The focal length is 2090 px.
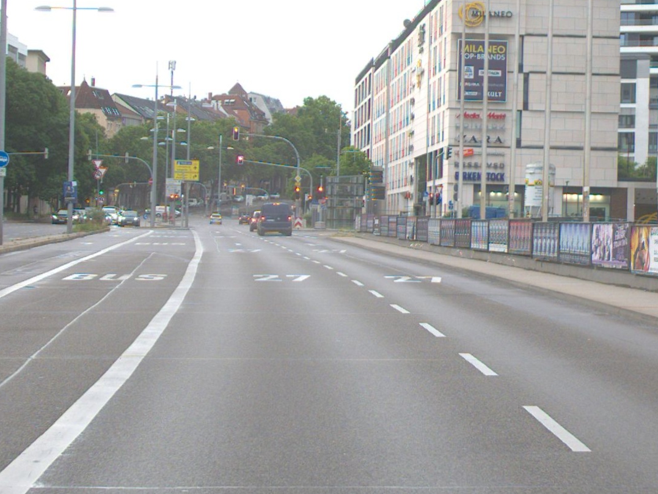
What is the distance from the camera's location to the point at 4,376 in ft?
61.2

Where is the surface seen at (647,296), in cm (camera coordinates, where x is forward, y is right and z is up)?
(3308, 504, -78)

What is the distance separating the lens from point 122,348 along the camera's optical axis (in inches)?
868

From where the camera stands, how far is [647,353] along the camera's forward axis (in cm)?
2185

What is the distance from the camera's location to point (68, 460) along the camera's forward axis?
12739mm

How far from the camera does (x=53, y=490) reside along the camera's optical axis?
444 inches

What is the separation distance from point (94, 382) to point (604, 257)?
2687 cm

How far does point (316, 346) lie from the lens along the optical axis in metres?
22.4

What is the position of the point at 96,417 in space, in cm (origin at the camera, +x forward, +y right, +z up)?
(1510, -168, -122)

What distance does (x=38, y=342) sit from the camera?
22942 mm

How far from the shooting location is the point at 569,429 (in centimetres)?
1454

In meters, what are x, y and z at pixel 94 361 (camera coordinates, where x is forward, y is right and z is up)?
(20.17, -2.26, -1.09)

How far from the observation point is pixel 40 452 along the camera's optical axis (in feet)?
42.7
